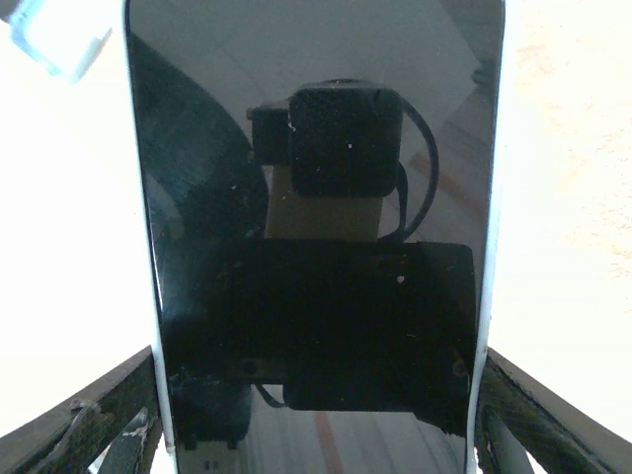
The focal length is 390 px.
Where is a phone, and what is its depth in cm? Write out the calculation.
Pixel: (314, 135)
Endpoints: (149, 236), (495, 236)
Size in the image = 495 - 149 = 346 px
Real size ≈ 7.0 cm
Depth = focal length * real size / size in the image = 390 * 7.0 / 346 = 7.9 cm
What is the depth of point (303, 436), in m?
0.087
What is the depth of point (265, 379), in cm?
8.4
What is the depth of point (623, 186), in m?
0.169
